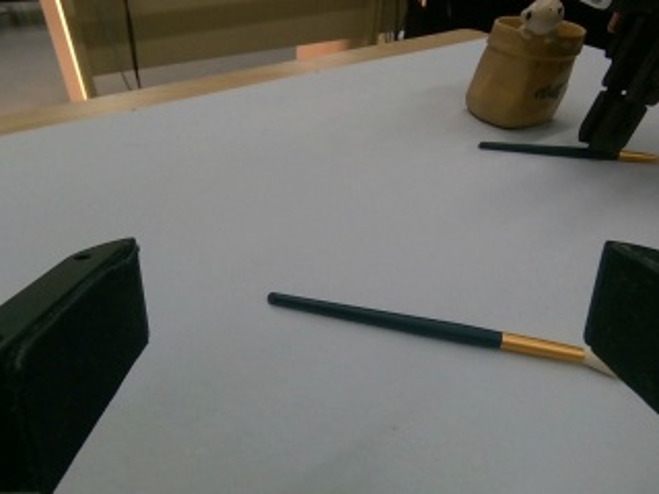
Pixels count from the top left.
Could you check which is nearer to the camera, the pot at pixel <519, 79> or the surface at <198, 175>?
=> surface at <198, 175>
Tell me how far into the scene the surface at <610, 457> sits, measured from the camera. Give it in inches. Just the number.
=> 6.6
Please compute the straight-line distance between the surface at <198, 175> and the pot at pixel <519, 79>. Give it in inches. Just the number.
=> 10.6
